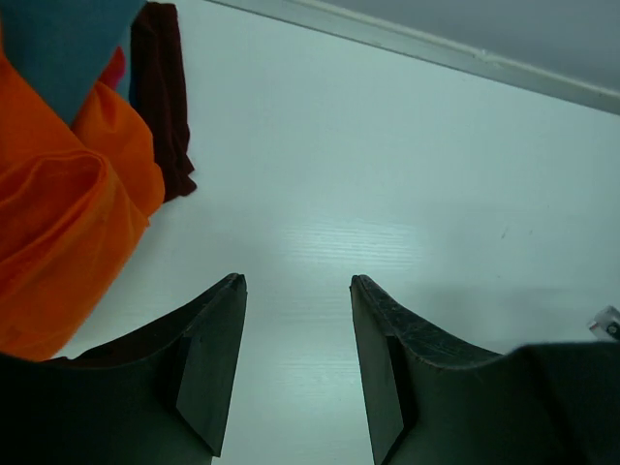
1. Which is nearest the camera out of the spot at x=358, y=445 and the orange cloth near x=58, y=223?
orange cloth near x=58, y=223
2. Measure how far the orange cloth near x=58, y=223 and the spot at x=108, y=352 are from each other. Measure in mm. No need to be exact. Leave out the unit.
141
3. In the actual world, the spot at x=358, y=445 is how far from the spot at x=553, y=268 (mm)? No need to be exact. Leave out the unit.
340
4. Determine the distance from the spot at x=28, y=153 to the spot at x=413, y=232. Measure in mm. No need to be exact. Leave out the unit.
359
